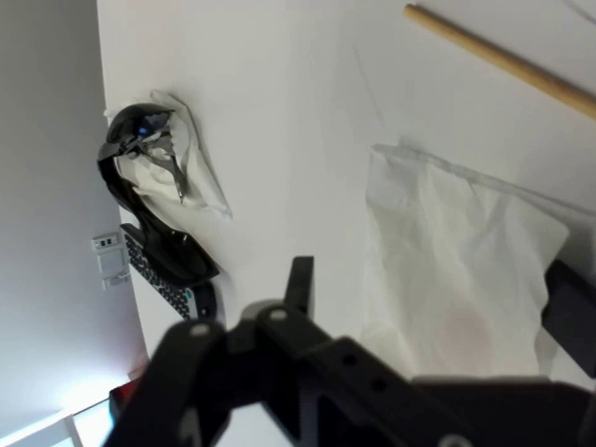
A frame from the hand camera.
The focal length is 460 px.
Looking at this photo, what's the depth of the surface at (300, 71)? Use metres. Return JSON.
Answer: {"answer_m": 0.238}
Not the pixel distance, the real one: how far is the surface at (111, 98) from the napkin seen at (459, 248)? Use metres. Return JSON.
Answer: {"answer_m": 0.438}
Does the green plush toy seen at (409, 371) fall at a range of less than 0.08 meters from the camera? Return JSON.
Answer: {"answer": null}
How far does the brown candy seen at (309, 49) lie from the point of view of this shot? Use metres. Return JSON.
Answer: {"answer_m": null}
is the surface at (343, 116) more distant from the lens than the surface at (63, 359)
Return JSON.
Answer: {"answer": false}
Find a thin wooden stick. Give the pixel, then the depth in metres. Return JSON.
Answer: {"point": [559, 86], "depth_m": 0.135}
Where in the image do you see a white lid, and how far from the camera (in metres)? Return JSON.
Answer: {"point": null, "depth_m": null}
